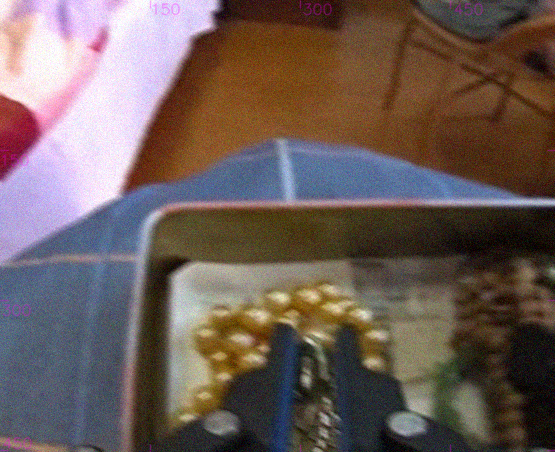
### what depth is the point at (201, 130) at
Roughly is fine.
About 1.30 metres.

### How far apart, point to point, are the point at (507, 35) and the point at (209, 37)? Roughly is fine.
About 1.26 metres.

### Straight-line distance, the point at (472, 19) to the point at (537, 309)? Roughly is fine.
About 1.10 metres.

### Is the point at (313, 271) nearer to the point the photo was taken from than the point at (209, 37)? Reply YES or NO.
YES.

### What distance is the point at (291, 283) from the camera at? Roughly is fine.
About 0.20 metres.

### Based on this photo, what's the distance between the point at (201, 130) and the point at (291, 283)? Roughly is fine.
About 1.17 metres.

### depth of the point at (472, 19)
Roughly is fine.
About 0.99 metres.

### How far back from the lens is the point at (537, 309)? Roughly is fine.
About 0.14 metres.

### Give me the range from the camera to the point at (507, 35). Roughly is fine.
About 0.79 metres.

